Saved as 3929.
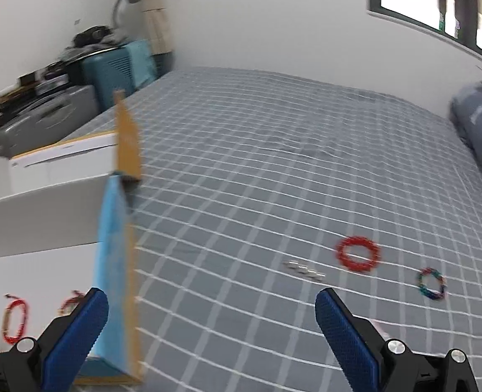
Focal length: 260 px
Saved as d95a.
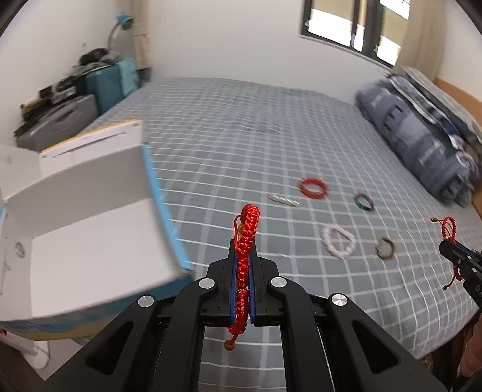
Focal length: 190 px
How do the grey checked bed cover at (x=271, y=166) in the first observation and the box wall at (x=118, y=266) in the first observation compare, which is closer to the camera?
the box wall
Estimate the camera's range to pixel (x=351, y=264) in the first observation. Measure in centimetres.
34.9 cm
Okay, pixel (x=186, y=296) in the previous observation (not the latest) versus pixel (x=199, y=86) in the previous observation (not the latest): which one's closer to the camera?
pixel (x=186, y=296) in the previous observation (not the latest)
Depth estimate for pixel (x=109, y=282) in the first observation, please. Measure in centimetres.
20.6 cm
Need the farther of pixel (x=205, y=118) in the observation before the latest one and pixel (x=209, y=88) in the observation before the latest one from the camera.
pixel (x=209, y=88) in the observation before the latest one
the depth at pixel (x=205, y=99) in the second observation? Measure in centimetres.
88.6 cm
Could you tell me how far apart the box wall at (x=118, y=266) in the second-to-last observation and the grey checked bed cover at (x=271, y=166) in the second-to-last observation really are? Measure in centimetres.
41.5 cm
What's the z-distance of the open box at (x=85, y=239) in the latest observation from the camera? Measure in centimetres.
26.2 cm
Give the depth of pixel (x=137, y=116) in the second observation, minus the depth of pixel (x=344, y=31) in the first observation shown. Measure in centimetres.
-17.2 cm
